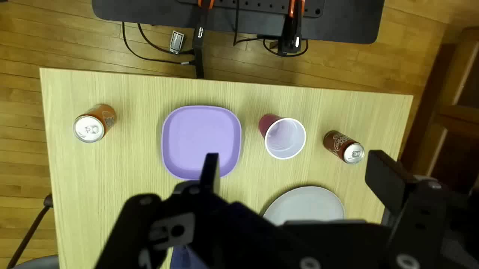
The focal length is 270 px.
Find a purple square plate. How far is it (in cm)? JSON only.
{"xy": [202, 142], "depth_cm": 66.6}
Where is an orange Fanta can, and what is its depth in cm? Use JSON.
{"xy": [95, 121], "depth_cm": 50.7}
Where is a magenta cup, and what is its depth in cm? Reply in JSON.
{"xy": [286, 138], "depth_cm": 65.0}
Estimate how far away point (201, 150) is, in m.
0.672
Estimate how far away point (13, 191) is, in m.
1.312
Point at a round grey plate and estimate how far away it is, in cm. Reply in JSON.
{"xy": [307, 205], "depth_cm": 77.9}
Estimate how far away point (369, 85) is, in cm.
152.1
